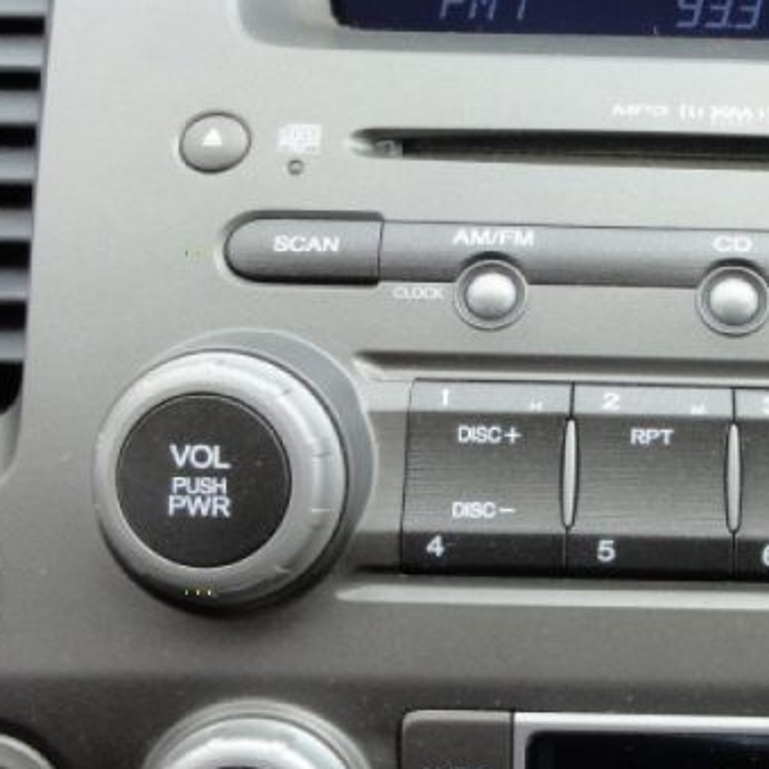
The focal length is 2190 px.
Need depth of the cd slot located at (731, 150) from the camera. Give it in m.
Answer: around 0.389m
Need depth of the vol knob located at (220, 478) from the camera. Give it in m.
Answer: around 0.359m
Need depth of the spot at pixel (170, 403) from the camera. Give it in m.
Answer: around 0.360m
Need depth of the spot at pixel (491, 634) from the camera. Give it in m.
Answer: around 0.373m
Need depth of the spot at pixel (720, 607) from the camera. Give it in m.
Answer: around 0.373m
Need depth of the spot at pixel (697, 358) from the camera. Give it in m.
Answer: around 0.376m
